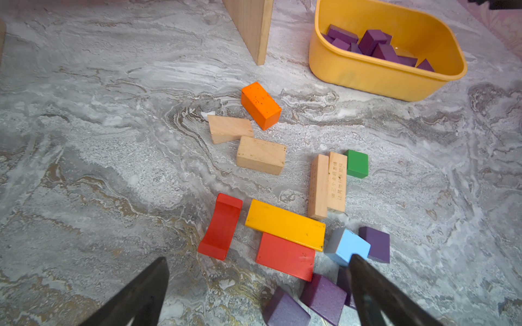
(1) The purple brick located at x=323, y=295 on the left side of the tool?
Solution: No.
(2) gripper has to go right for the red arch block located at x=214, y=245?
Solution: No.
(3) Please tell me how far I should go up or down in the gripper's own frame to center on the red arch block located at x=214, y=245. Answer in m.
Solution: Down 0.066 m.
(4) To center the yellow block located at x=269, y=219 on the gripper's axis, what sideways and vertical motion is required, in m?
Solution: Right 0.012 m and down 0.063 m.
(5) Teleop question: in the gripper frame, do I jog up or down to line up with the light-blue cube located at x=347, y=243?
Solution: Down.
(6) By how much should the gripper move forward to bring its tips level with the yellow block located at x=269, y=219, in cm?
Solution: 9.6 cm.
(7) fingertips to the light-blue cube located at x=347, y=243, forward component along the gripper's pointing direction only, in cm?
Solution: 7.3 cm.
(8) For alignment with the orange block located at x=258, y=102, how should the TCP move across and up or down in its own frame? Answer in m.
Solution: Left 0.001 m and up 0.039 m.
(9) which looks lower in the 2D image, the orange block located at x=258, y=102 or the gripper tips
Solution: The gripper tips.
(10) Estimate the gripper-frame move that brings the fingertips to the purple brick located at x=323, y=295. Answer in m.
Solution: Right 0.061 m, down 0.097 m and forward 0.037 m.
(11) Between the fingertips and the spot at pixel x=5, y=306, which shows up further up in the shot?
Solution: The fingertips.
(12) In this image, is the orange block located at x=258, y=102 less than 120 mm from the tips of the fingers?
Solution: No.
